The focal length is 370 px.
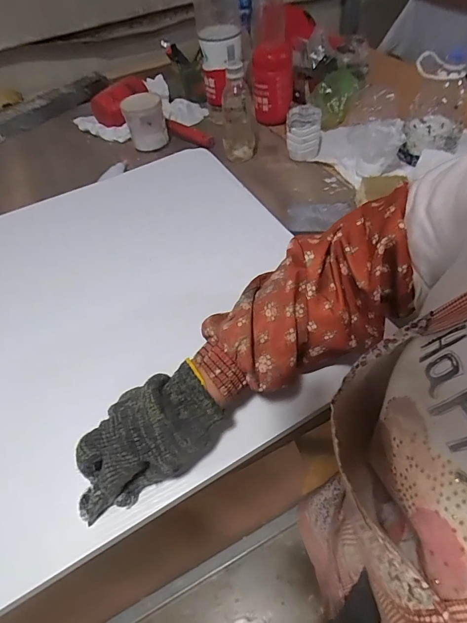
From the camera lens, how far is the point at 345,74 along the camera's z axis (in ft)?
2.56

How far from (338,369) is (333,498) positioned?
369mm

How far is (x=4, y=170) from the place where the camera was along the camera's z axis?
2.790 feet

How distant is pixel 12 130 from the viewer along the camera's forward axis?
912 mm

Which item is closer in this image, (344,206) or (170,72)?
(344,206)

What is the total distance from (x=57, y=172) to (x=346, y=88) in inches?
26.85

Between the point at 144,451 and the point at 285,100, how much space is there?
0.75m

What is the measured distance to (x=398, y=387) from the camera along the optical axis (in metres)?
0.24

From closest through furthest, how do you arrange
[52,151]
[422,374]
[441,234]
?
[422,374] → [441,234] → [52,151]

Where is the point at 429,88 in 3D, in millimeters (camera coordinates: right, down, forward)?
(319, -363, 599)

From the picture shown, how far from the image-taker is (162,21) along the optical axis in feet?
3.33

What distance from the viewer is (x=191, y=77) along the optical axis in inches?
33.65

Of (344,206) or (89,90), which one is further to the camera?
(89,90)

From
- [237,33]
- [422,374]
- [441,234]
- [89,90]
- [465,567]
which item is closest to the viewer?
[465,567]

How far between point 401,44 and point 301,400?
150.6cm

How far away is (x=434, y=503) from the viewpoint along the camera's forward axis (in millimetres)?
196

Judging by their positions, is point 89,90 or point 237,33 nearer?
point 237,33

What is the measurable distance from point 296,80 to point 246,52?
14.1cm

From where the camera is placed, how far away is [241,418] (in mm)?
360

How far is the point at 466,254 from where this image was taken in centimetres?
23.8

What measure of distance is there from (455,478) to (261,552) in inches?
39.76

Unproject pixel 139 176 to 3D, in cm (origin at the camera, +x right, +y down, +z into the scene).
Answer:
(-17.3, -24.7, 67.7)

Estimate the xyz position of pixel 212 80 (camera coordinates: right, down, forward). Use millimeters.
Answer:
(-43, -469, 746)
